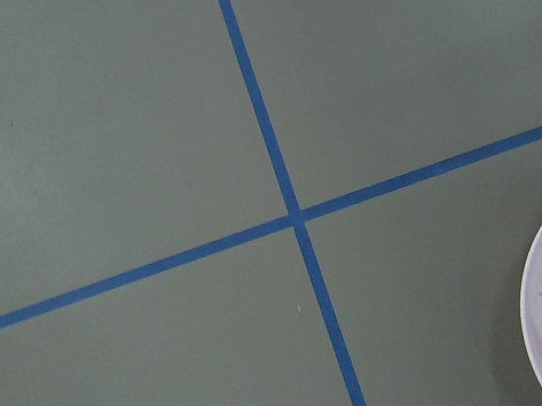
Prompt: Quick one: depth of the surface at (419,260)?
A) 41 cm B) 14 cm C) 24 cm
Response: A) 41 cm

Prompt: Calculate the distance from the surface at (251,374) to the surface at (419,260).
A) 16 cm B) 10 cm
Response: A) 16 cm

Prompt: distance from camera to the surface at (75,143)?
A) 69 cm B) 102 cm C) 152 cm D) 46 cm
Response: D) 46 cm

